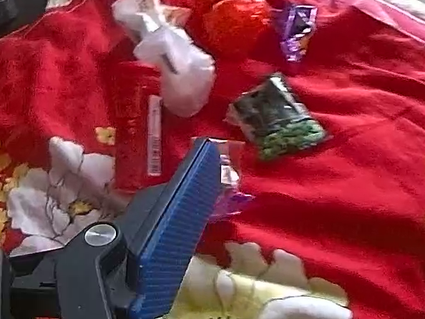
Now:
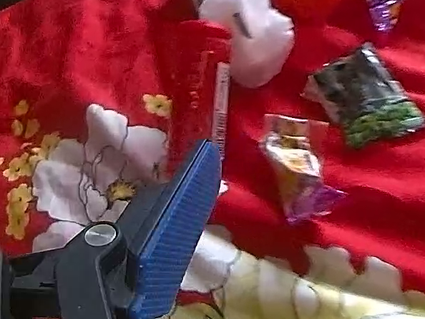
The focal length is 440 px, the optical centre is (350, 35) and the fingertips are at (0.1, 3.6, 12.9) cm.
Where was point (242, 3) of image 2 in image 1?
[168, 45]
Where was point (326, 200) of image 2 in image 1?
[236, 203]
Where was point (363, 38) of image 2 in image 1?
[276, 68]
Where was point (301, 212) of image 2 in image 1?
[215, 213]
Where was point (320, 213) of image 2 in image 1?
[232, 214]
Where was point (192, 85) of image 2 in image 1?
[130, 115]
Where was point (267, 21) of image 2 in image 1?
[189, 59]
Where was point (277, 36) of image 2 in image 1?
[200, 71]
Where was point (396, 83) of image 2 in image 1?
[300, 105]
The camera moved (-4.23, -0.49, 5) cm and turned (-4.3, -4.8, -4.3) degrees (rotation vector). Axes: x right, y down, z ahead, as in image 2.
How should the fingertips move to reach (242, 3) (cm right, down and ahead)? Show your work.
Same point in image 1: (168, 45)
Lens distortion: too large to triangulate
Estimated depth ≈ 27.2 cm
Right of the camera ≈ -6.8 cm
Down from the camera ≈ -2.1 cm
From the fingertips = (right, down, depth) - fingertips = (-6.8, -2.1, 27.2) - (0.1, 3.6, 12.9) = (-6.9, -5.7, 14.3) cm
Between the fingers? no
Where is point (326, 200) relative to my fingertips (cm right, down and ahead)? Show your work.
Same point in image 1: (236, 203)
Lens distortion: too large to triangulate
Estimated depth ≈ 20.4 cm
Right of the camera ≈ -1.2 cm
Down from the camera ≈ 8.0 cm
From the fingertips = (right, down, depth) - fingertips = (-1.2, 8.0, 20.4) - (0.1, 3.6, 12.9) = (-1.3, 4.4, 7.5) cm
Between the fingers? no
